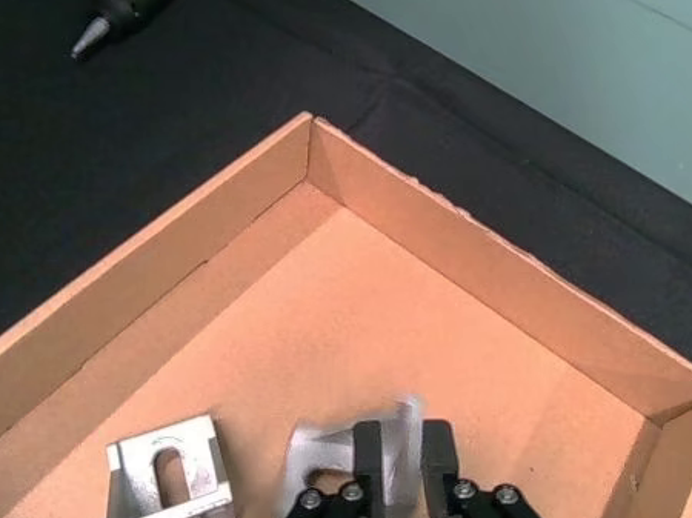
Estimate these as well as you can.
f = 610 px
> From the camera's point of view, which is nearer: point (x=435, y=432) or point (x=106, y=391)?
point (x=435, y=432)
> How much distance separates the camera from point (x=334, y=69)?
approximately 338 mm
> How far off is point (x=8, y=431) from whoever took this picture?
approximately 208 mm
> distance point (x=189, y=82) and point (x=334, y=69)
approximately 80 mm
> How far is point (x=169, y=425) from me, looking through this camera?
approximately 212 mm
